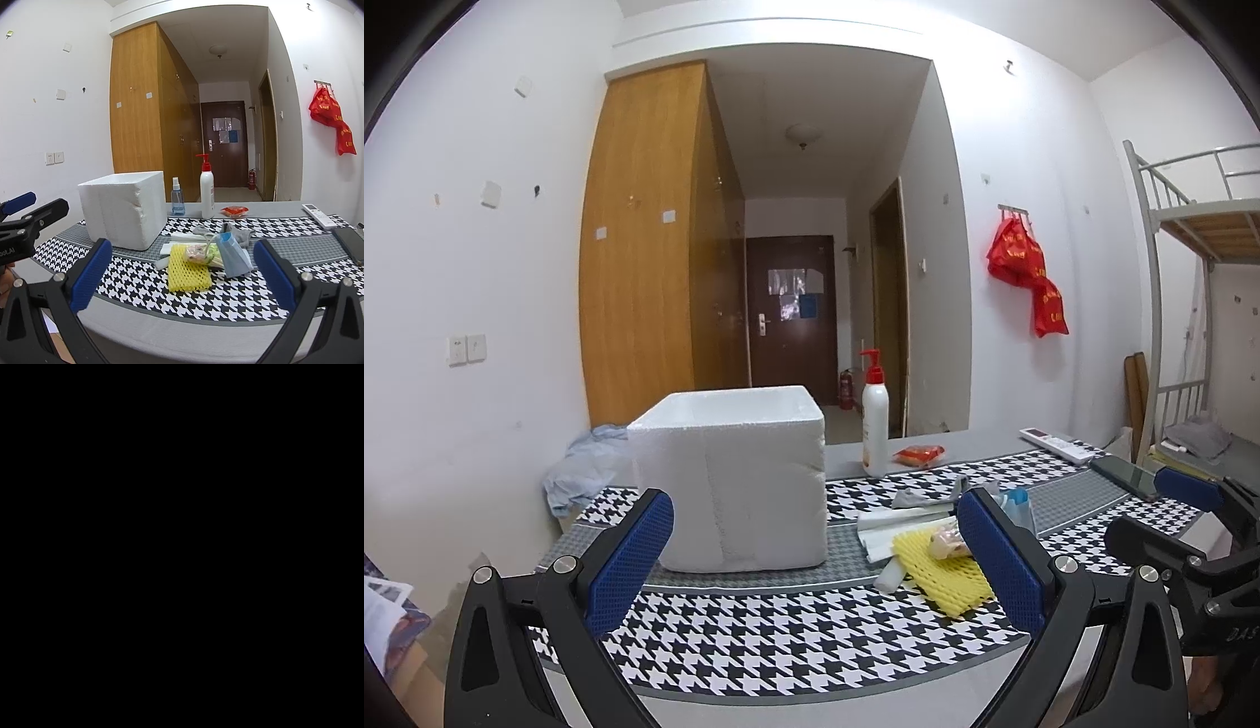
The Euclidean distance from point (807,252) to the white foam box at (738,480) measures 376.0 centimeters.
The Euclidean distance from point (1005,516) to point (871,372) measures 43.2 centimeters.
The Euclidean distance from point (818,266) to point (966,516) measures 388.4 centimeters.
The Euclidean distance from point (700,356) to point (718,191) measures 120.7 centimeters.
Relative to the camera, the white foam box at (738,480) sits at a depth of 27.6 centimeters.
As for point (1005,516) and point (871,372), the farther away is point (871,372).
Point (818,266) sits 371.4 centimeters from the camera.
The depth of point (807,252) is 367.7 centimeters.
